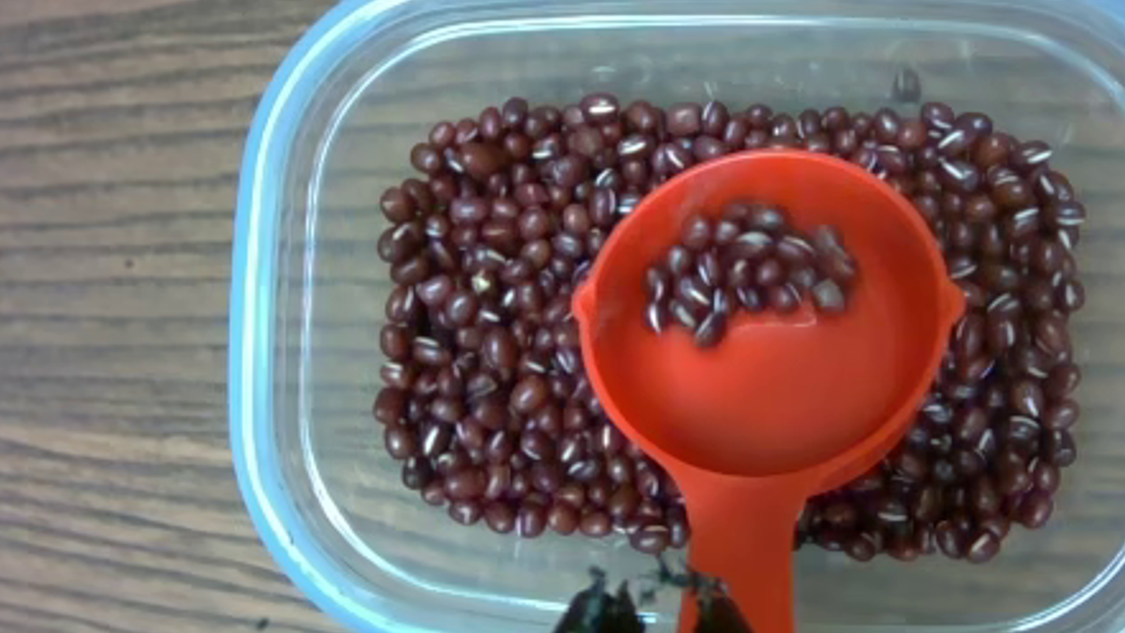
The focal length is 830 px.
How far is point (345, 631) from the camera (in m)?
0.211
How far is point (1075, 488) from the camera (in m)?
0.191
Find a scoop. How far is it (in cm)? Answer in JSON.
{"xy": [769, 414], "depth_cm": 15.1}
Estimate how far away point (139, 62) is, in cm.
21.9
